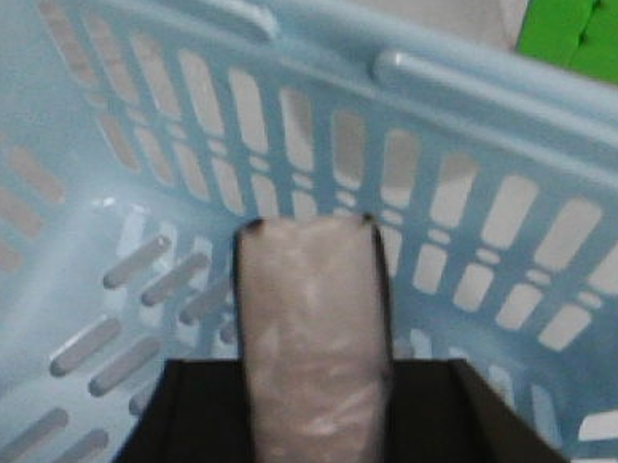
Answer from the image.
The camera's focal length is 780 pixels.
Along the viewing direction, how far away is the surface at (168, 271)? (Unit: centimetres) 38.4
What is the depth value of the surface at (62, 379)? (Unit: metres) 0.368
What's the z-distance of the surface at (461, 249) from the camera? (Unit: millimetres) 292
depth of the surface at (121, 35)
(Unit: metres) 0.263
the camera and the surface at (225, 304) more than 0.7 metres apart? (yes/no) No
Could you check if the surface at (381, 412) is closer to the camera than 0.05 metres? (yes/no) No
